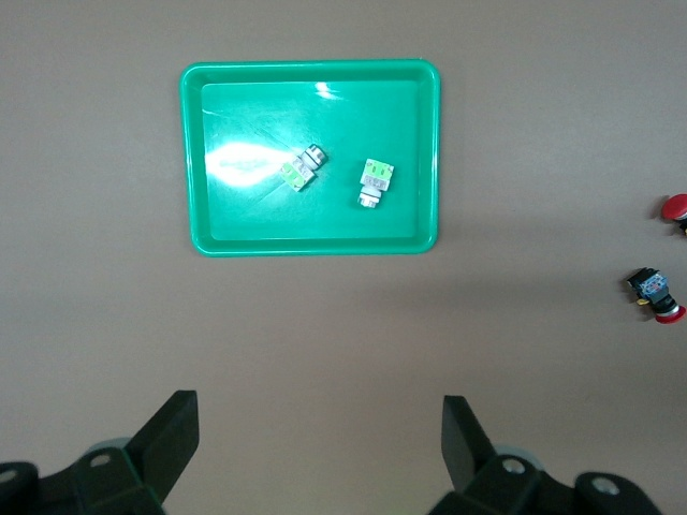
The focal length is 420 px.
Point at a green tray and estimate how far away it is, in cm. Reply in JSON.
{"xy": [251, 115], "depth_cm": 56.3}
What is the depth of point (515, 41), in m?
0.550
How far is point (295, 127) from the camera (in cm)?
56.7
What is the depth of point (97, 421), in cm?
63.9
